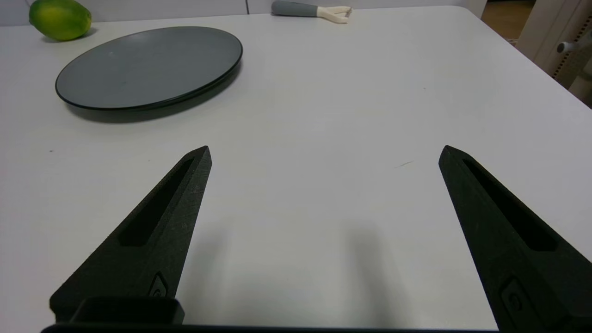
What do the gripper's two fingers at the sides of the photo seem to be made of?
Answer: They seem to be made of black plastic.
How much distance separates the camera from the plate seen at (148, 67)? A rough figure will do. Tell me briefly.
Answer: I'd estimate 0.39 m.
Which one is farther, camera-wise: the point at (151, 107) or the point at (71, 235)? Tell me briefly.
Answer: The point at (151, 107).
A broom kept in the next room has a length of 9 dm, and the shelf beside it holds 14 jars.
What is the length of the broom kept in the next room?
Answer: 9 dm
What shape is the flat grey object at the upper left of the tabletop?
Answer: It is round, looking like an oval from this angle.
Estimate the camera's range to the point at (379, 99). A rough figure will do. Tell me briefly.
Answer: Looks like 0.33 m.
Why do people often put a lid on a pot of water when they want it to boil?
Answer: The lid traps heat, so the water boils sooner.
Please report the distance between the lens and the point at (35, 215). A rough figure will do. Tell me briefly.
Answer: The camera is 0.23 m from the point at (35, 215).
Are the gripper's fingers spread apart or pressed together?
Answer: Spread apart
